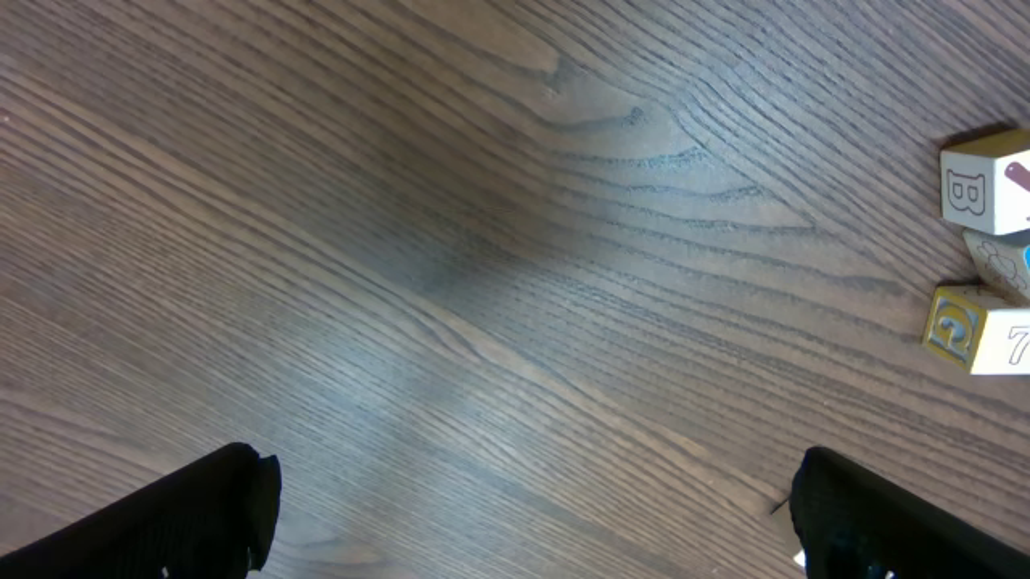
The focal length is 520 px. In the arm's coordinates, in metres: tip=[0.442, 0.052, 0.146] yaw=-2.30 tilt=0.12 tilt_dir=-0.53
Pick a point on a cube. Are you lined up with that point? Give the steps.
Cube: at (985, 166)
Where the gripper would land: (523, 253)
Offset right in the picture ≈ 0.171 m
Offset up in the picture ≈ 0.044 m
Picture right, in the arm's axes = (cos(yaw), sin(yaw)) = (cos(-2.30), sin(-2.30)) = (-0.666, -0.746)
Picture up, in the arm's axes = (-sin(yaw), cos(yaw)) = (0.746, -0.666)
Move = offset right × picture right + offset up × picture up = 0.171 × (-0.666, -0.746) + 0.044 × (0.746, -0.666) = (-0.081, -0.157) m
Goal = tip + move = (0.442, 0.052) + (-0.081, -0.157) = (0.361, -0.105) m
Length of the move = √((-0.081)² + (-0.157)²) = 0.177 m
Lined up (within 0.02 m)? 0.177 ≥ 0.02, so no
